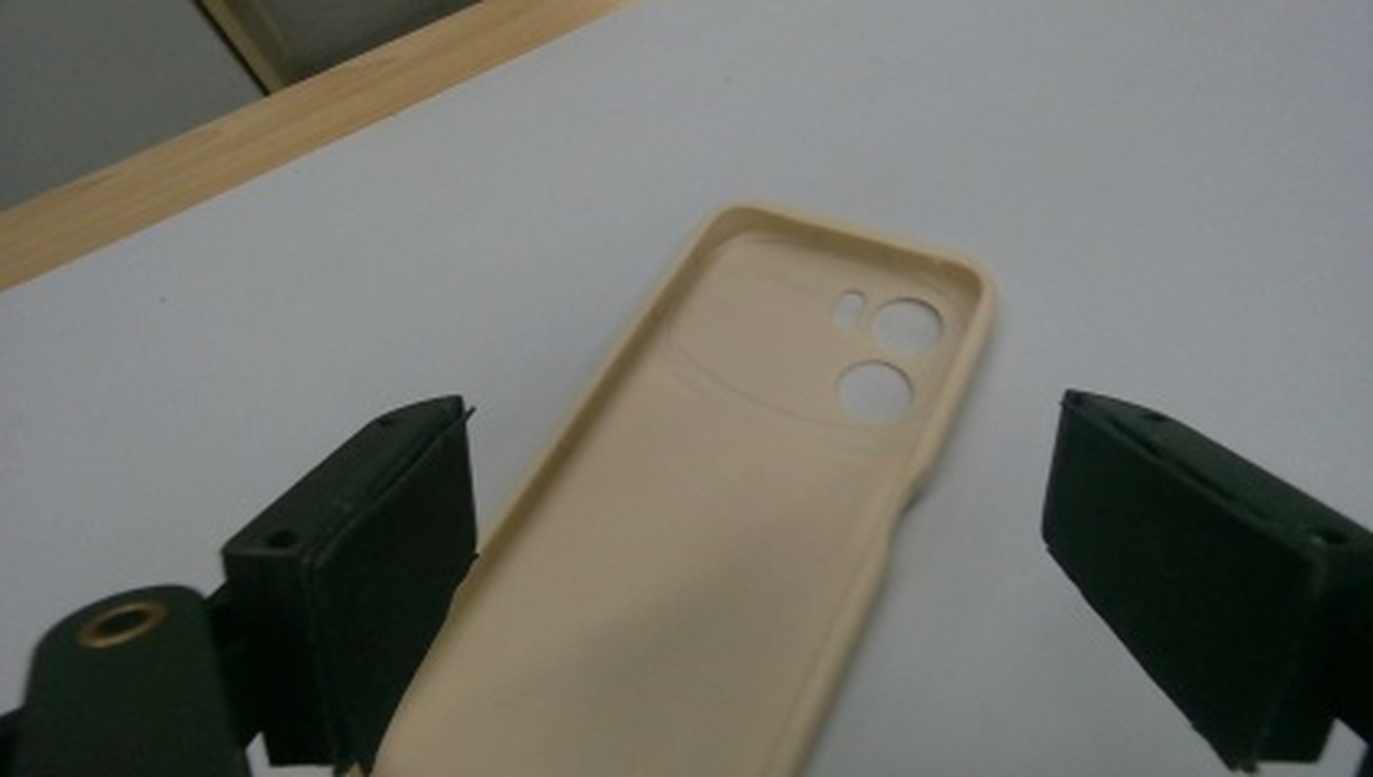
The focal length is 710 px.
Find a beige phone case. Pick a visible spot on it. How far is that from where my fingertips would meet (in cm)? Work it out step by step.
Where the fingertips would meet: at (747, 435), depth ≈ 11.4 cm
Beige phone case: at (642, 652), depth ≈ 14.6 cm
Forward = object depth - fingertip depth = 14.6 - 11.4 = 3.2 cm
Right of the fingertips ≈ -1.9 cm
Down from the fingertips ≈ 4.7 cm
Distance = √(forward² + right² + down²) = √(3.2² + (-1.9)² + 4.7²) = 6.0 cm
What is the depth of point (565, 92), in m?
0.257
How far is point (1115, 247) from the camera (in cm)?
18.3
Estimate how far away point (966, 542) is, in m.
0.148
